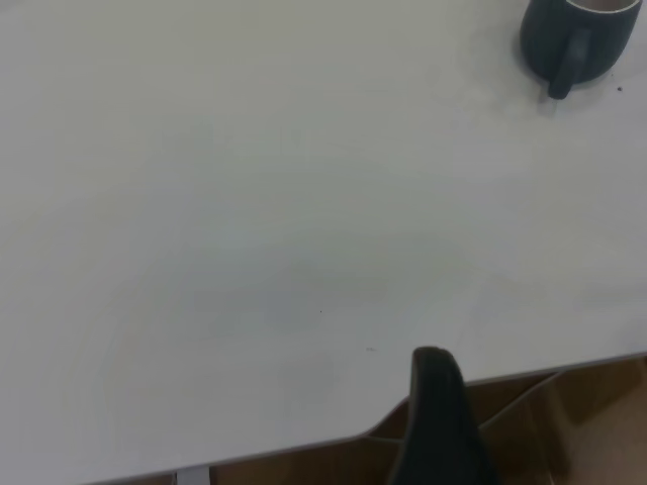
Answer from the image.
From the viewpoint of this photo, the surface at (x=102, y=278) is 49.6 cm away.
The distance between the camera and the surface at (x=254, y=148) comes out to 54.9 cm.
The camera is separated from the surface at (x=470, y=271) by 49.9 cm.
